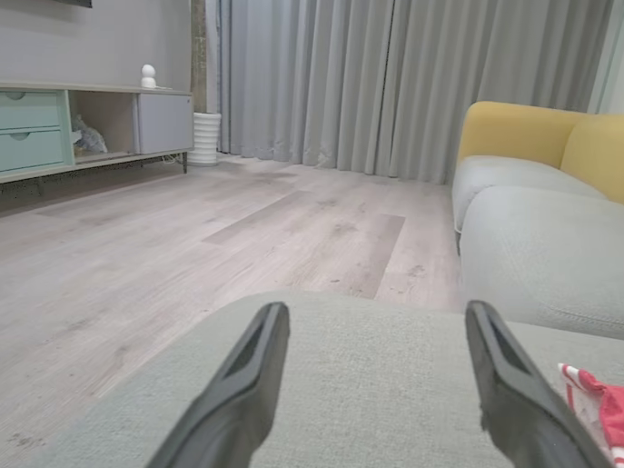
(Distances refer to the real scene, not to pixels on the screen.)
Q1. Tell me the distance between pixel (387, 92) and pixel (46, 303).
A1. Approximately 3.06 m.

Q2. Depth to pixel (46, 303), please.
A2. Around 1.22 m.

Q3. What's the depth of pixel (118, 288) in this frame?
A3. Its depth is about 1.34 m.

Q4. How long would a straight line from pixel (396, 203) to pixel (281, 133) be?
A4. About 1.57 m apart.

